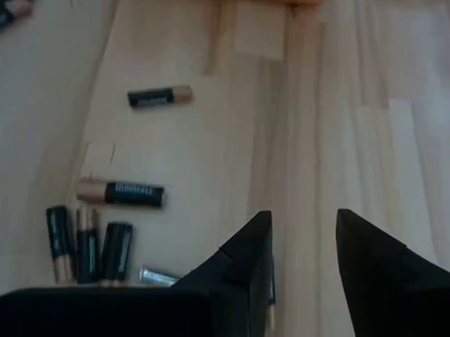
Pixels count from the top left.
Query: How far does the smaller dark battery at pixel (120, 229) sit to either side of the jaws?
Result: Left: 9.5 cm.
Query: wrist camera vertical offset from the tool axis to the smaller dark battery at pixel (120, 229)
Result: Down: 3.7 cm.
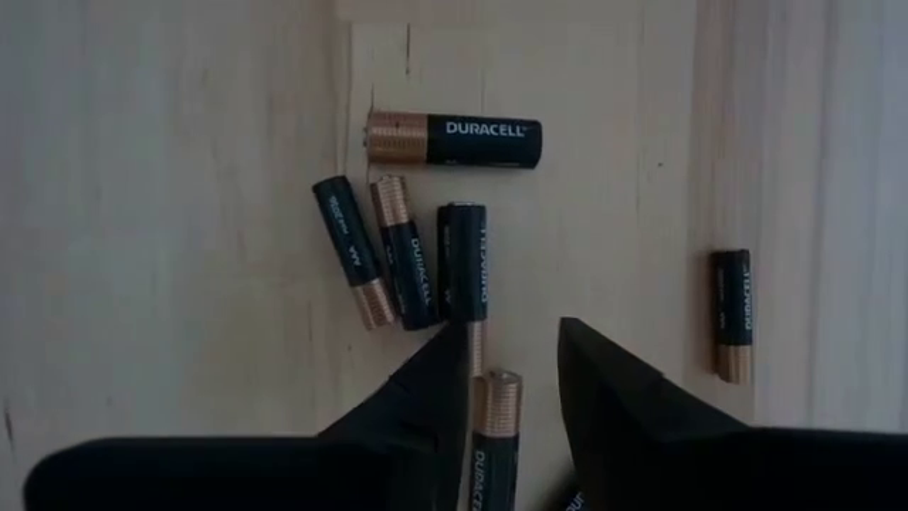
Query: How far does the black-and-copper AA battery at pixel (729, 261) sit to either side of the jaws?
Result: Right: 7.6 cm.
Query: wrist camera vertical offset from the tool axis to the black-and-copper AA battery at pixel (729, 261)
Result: Up: 0.4 cm.
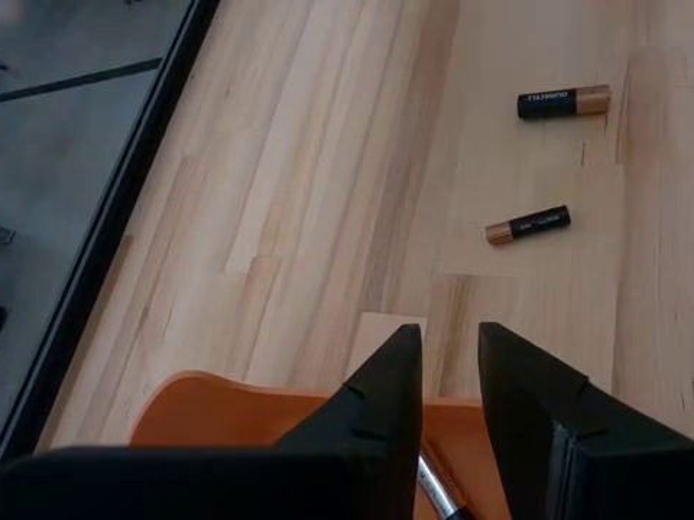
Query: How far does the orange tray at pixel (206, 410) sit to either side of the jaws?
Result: Left: 10.2 cm.
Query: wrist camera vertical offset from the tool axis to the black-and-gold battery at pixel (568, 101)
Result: Up: 5.2 cm.
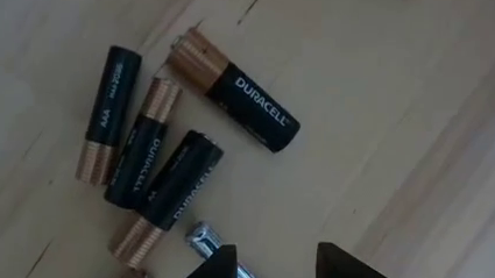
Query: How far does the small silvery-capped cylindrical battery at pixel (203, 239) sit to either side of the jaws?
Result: Left: 2.0 cm.
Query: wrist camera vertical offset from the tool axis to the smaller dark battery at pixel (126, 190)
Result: Up: 1.5 cm.
